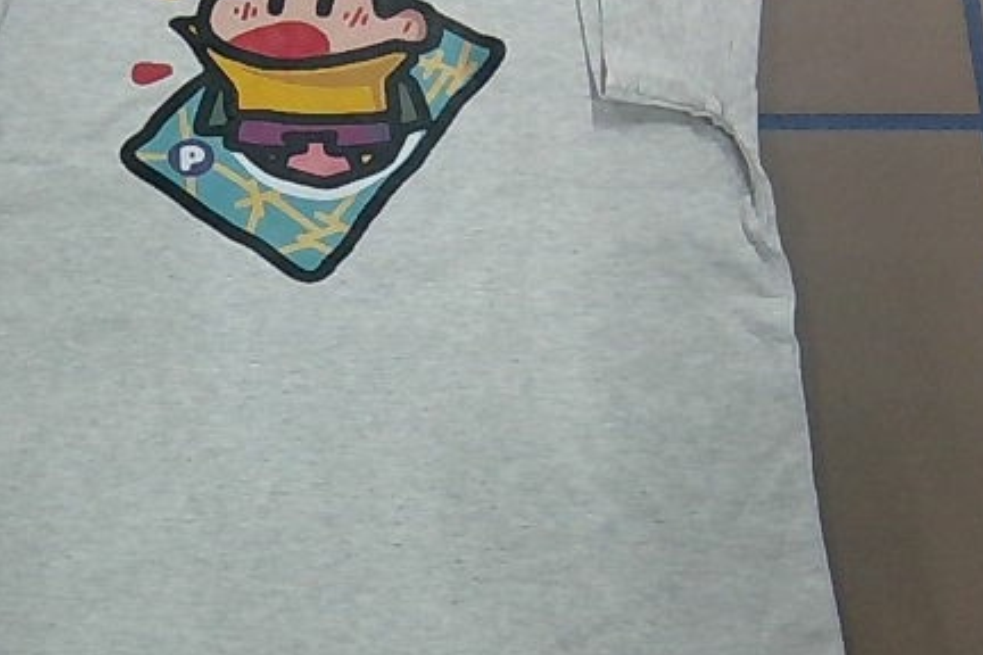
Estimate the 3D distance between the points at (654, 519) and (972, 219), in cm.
25.7
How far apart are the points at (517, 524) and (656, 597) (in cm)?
7.8
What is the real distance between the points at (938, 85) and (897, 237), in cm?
9.8
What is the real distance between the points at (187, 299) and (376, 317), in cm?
10.2
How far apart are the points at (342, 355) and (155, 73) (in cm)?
19.9
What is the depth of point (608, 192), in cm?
88.5
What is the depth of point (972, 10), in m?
0.93
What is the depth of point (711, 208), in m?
0.88
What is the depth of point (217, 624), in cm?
79.5
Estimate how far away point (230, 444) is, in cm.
82.9
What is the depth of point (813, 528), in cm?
81.5
